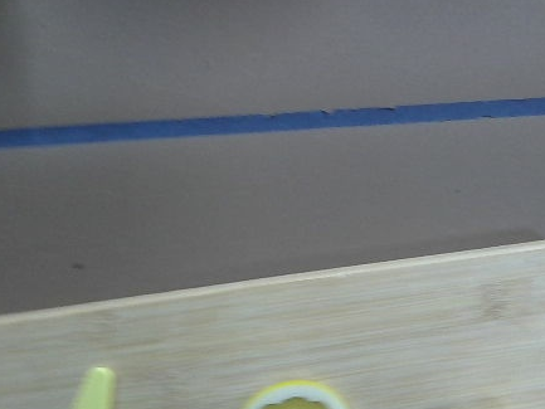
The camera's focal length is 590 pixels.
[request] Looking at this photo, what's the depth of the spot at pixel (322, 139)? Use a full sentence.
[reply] From the lens, the spot at pixel (322, 139) is about 30.6 cm away.
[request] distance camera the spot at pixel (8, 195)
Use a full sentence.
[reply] The spot at pixel (8, 195) appears at a camera distance of 29.9 cm.
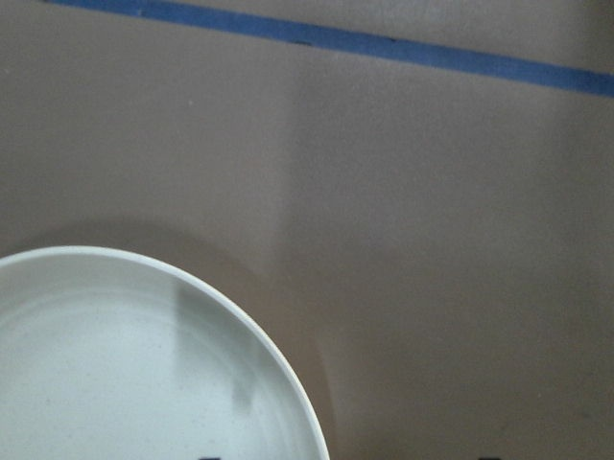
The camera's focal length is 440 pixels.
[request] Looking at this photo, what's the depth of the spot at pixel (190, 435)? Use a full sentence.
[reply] From the lens, the spot at pixel (190, 435) is about 18.6 cm away.
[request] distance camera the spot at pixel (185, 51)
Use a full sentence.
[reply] The spot at pixel (185, 51) appears at a camera distance of 20.4 cm.
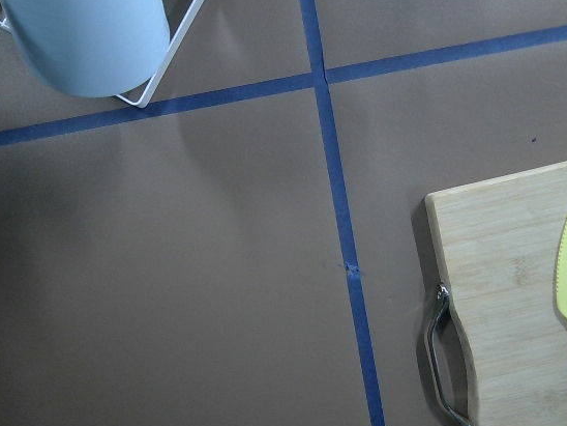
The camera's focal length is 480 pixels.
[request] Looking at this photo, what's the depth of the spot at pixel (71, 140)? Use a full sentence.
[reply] From the lens, the spot at pixel (71, 140) is about 33.1 cm away.
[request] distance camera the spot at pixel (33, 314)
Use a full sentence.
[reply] The spot at pixel (33, 314) appears at a camera distance of 33.6 cm.
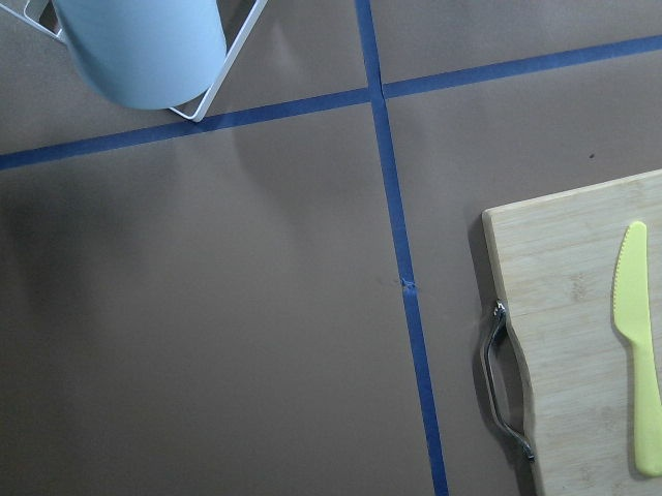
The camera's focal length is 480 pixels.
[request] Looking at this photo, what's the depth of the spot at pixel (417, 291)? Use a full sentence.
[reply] From the lens, the spot at pixel (417, 291) is about 33.3 cm away.
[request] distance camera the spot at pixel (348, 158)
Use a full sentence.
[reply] The spot at pixel (348, 158) appears at a camera distance of 32.6 cm.
